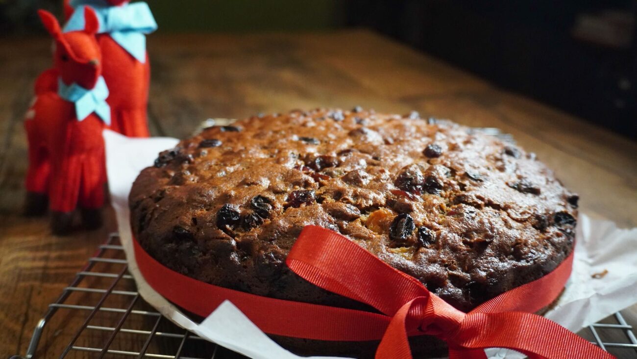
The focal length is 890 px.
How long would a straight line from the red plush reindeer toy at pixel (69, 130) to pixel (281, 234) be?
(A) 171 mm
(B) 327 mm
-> A
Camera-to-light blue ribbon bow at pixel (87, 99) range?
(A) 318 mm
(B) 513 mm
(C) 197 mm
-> B
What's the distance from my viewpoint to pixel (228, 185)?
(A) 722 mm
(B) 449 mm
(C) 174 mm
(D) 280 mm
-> B
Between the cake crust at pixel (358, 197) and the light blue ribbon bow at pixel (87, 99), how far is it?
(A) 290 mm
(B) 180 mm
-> B
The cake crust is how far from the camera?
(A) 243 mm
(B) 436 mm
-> B
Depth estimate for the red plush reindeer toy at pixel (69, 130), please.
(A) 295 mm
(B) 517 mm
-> B
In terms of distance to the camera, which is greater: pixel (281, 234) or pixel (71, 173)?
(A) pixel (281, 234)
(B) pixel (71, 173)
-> B
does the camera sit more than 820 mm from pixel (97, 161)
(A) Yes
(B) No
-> B
